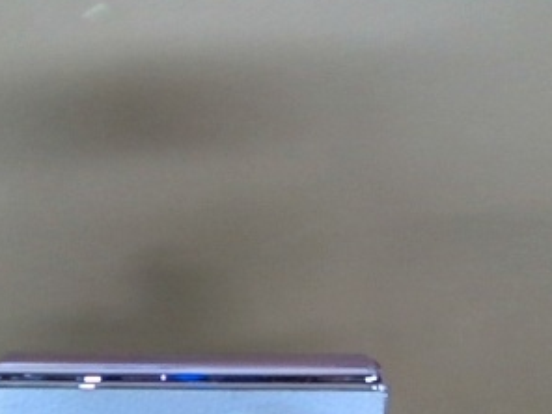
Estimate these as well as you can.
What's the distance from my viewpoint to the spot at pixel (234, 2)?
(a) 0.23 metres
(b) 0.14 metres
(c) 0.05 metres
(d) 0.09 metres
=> (a) 0.23 metres
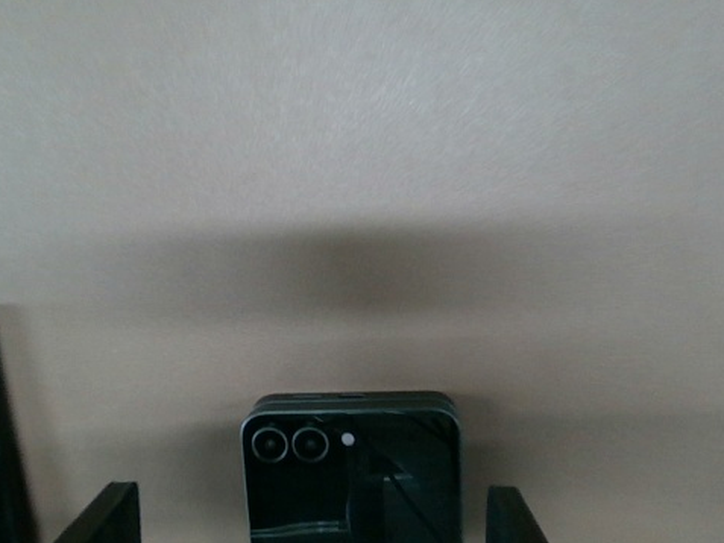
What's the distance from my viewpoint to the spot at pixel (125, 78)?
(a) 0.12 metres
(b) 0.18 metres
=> (b) 0.18 metres
